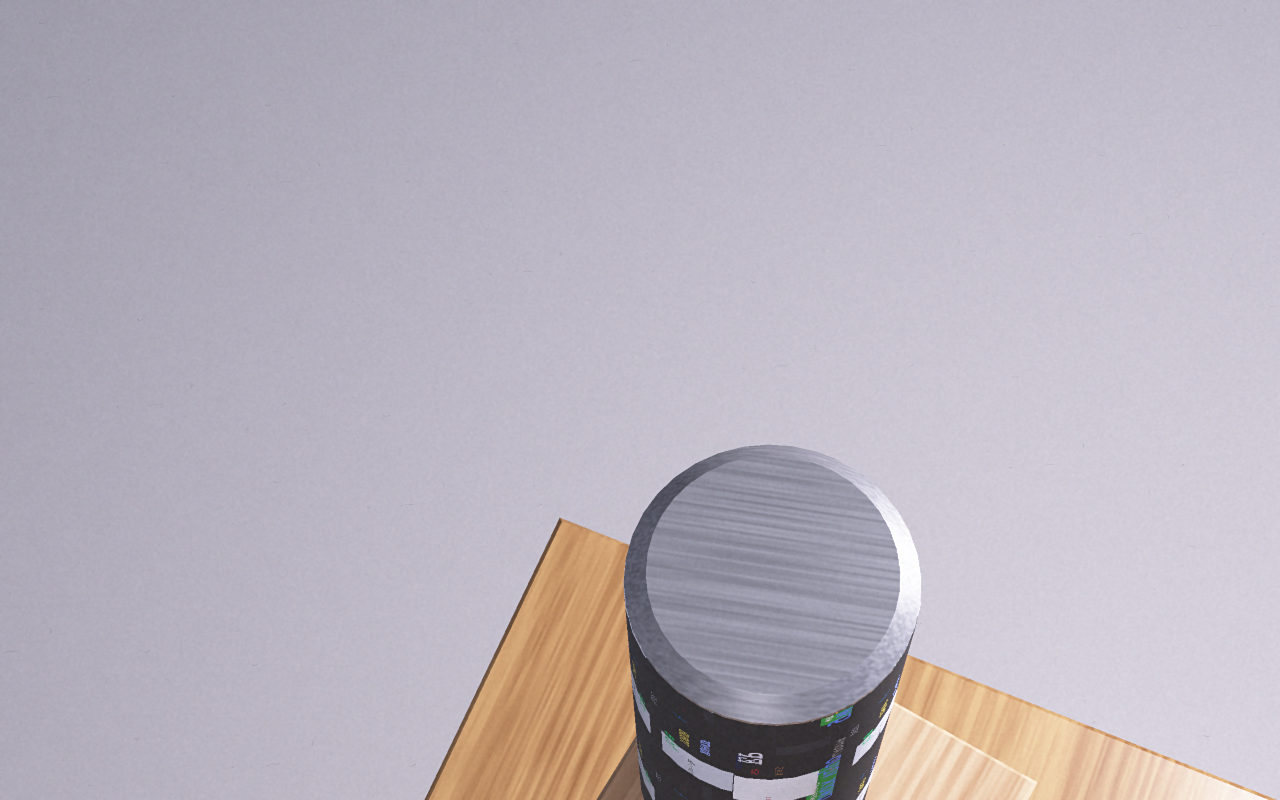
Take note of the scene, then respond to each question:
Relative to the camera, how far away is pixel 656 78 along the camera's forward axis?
1.628 m

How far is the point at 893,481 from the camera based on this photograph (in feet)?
4.842

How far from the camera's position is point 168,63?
1644mm

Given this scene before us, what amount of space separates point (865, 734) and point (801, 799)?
1.07 inches

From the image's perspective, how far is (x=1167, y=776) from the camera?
2.493ft

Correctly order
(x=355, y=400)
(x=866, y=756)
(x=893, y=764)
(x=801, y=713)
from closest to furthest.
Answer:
(x=801, y=713), (x=866, y=756), (x=893, y=764), (x=355, y=400)

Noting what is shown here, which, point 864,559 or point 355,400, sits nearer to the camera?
point 864,559

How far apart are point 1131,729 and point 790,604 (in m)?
1.091

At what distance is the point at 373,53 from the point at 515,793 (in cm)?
99.0

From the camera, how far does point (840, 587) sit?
0.365 metres

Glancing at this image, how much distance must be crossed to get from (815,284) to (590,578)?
0.778 meters

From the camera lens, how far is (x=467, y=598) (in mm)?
1445

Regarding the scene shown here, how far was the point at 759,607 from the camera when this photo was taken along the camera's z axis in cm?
36.3

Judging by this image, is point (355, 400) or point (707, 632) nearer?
point (707, 632)

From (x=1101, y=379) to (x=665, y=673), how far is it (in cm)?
119.3

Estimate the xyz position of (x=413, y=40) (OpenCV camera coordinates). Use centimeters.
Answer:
(-18.0, -28.6, 164.8)

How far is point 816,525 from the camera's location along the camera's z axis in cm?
37.0

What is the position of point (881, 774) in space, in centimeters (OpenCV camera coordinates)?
(5.7, 8.8, 48.6)

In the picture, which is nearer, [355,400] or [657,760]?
[657,760]

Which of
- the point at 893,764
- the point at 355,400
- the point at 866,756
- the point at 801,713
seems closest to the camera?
the point at 801,713

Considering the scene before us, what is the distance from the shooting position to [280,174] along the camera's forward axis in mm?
1597

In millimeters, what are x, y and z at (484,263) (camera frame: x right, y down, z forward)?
(-117, -103, 1560)

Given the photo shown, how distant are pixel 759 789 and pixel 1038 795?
1.269 ft
